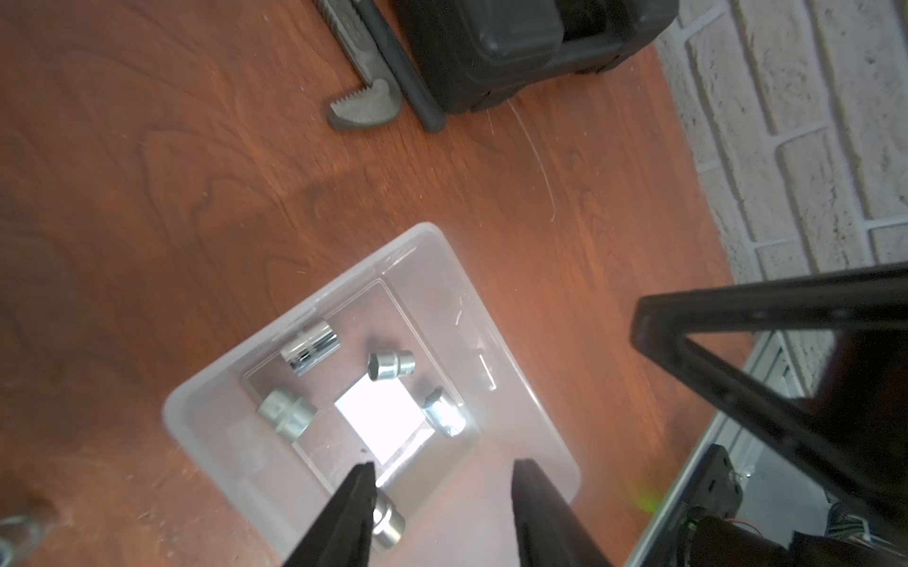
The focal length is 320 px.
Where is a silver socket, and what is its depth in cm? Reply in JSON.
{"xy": [392, 365], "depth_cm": 19.3}
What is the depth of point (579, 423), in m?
0.269
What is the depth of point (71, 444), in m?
0.134
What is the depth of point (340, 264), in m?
0.190
